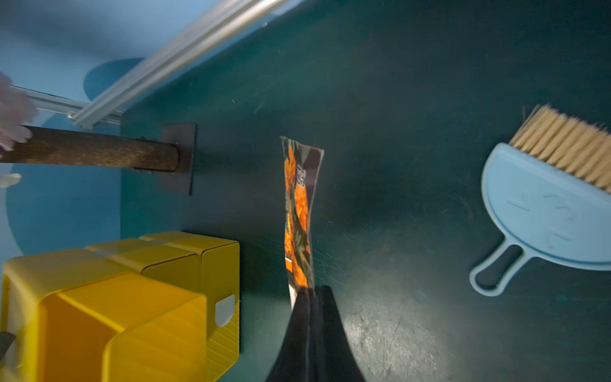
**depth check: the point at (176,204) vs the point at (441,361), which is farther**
the point at (176,204)

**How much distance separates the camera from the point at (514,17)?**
201 mm

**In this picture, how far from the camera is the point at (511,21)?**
203 mm

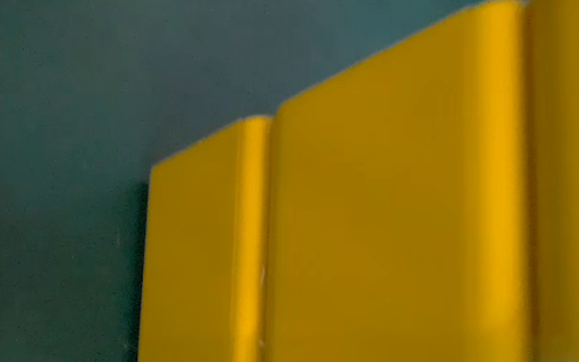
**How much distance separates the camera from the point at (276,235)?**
160 mm

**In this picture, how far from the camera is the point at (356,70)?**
156 mm

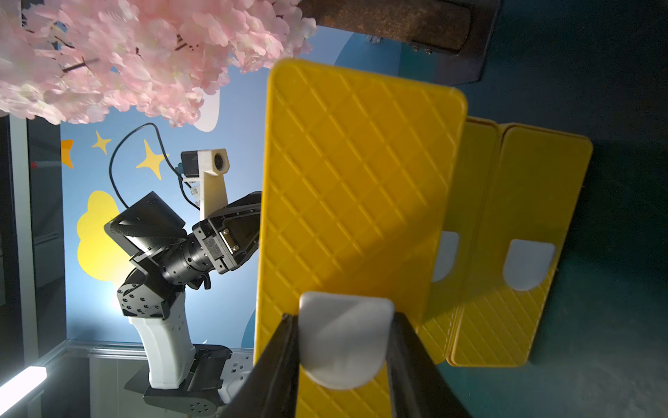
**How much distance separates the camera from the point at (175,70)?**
250 mm

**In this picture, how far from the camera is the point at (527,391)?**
202 mm

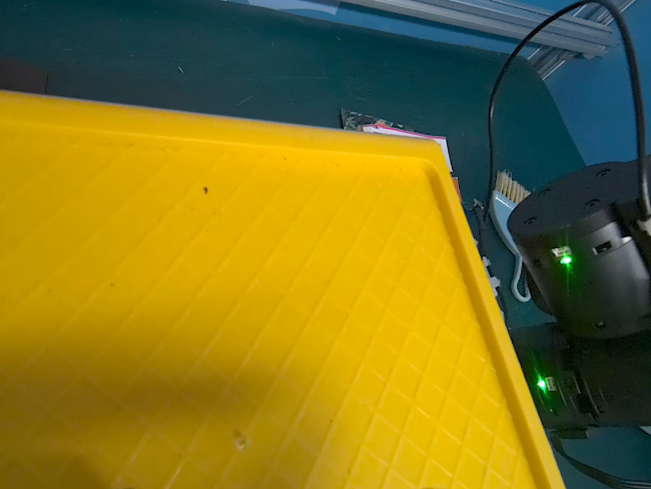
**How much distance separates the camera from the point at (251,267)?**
129 mm

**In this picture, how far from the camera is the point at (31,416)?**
93 mm

